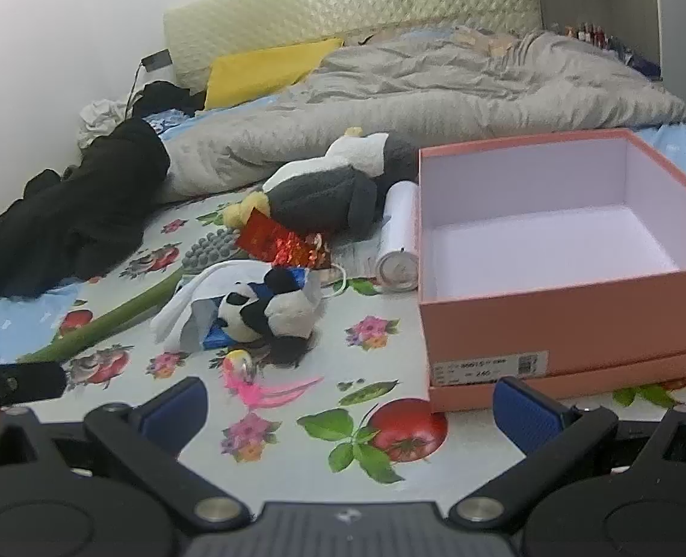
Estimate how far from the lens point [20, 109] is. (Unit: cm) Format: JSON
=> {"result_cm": 143.6}
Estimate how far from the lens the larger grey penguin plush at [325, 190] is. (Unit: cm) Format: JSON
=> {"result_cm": 59.2}
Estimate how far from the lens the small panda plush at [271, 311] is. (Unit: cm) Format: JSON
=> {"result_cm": 46.5}
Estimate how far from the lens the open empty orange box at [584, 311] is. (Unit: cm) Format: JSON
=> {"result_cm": 28.9}
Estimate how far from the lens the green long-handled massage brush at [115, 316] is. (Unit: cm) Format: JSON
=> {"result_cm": 58.4}
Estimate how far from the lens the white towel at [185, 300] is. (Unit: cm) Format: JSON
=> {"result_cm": 53.3}
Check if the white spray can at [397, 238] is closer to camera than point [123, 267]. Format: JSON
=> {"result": true}
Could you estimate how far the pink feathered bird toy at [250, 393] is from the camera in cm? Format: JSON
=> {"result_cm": 43.7}
